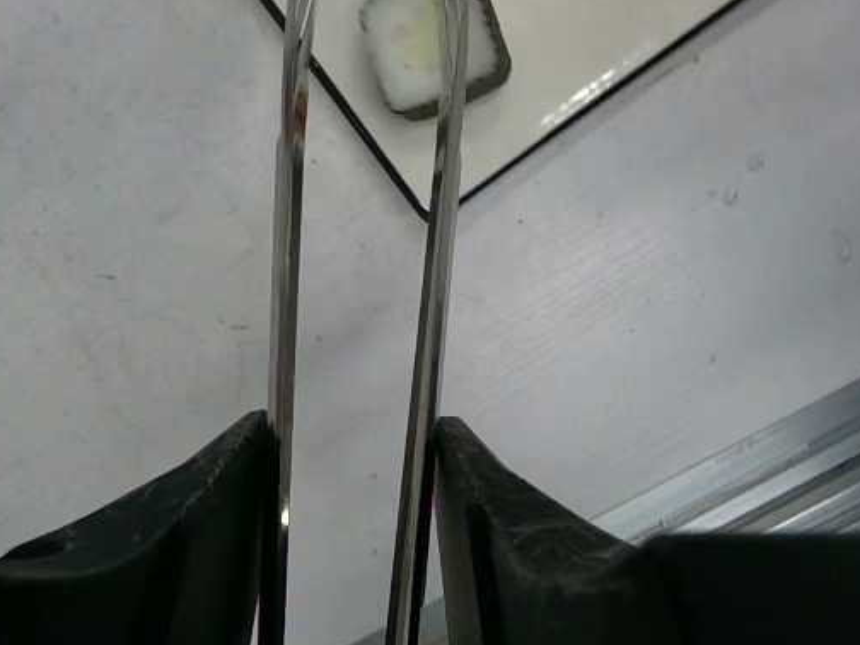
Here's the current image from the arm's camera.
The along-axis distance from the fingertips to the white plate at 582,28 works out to 6.9 in.
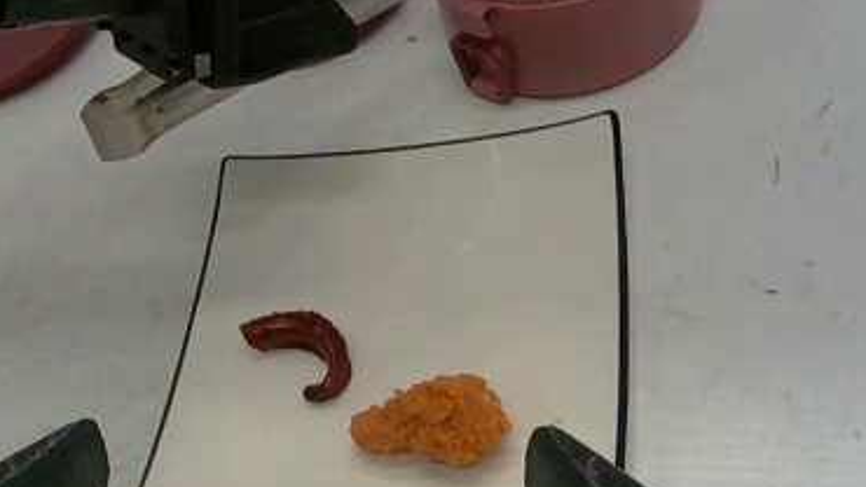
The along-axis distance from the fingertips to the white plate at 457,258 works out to 9.3 in.
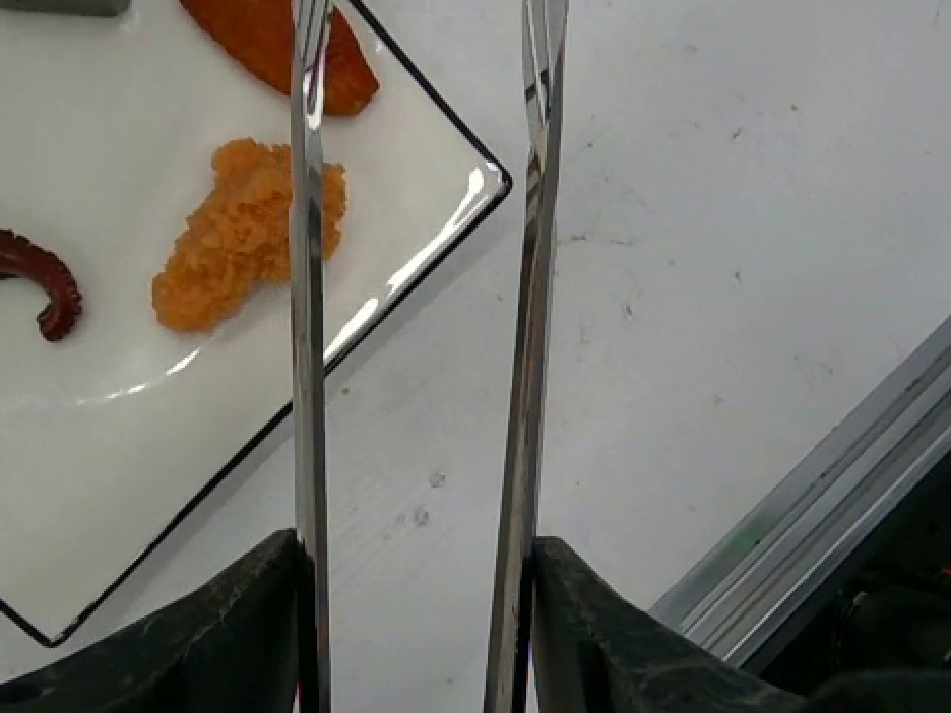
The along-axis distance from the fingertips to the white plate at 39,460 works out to 3.0 in.
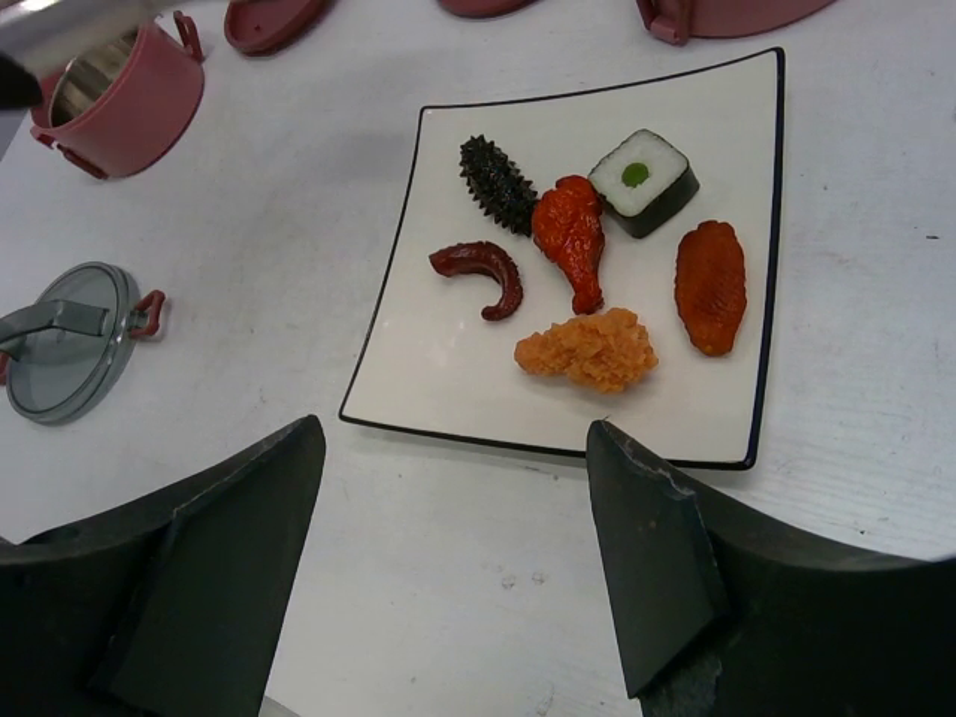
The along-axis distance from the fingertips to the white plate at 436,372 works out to 4.8 in.
